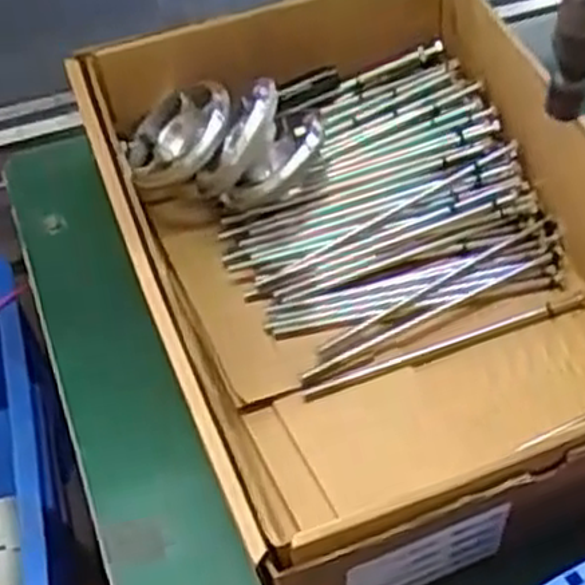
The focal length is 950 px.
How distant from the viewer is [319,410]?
529mm

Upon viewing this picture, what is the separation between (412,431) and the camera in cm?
52.4

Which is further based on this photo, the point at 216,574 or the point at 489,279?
the point at 489,279

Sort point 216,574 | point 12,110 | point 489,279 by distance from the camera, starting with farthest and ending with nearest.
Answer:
point 12,110 → point 489,279 → point 216,574

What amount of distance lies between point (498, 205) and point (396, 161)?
0.07 meters

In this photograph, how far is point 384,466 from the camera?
1.701ft

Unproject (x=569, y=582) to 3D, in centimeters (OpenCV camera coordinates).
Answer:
(11.7, 12.3, 38.4)

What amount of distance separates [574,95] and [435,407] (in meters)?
0.24

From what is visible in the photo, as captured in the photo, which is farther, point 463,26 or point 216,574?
point 463,26

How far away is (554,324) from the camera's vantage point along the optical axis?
21.74 inches

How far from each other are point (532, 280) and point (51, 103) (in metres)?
0.38

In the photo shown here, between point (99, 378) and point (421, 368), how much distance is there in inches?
10.81

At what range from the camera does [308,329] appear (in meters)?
0.56

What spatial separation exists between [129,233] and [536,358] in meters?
0.24

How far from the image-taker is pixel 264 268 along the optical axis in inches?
23.04

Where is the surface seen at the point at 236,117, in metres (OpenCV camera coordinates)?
(-0.034, -0.110, 0.624)

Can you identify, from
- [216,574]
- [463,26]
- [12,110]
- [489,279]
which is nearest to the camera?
[216,574]

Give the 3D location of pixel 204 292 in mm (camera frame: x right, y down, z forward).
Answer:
(-52, 1, 584)

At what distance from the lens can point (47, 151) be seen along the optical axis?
27.80 inches

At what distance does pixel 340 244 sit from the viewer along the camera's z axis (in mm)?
591

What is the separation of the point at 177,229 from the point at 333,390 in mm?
164

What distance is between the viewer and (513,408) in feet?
1.72
